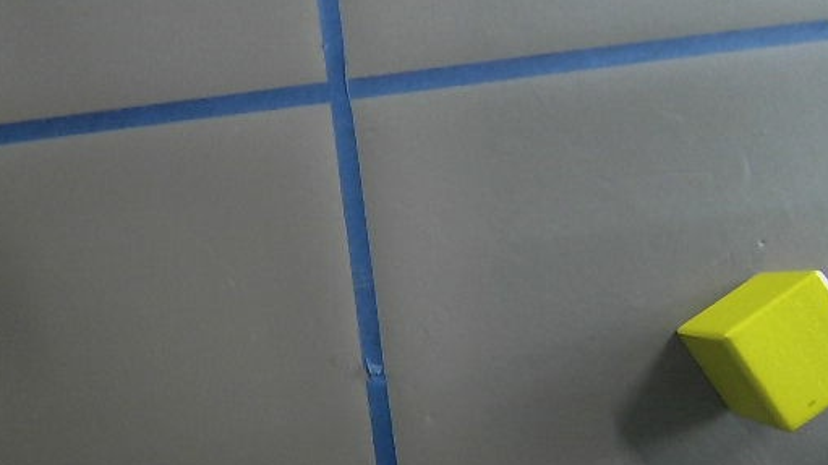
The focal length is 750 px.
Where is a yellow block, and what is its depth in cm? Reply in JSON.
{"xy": [778, 345], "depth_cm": 30.6}
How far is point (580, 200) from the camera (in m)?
0.35
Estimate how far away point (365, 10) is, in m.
0.35
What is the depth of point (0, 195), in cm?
35.1
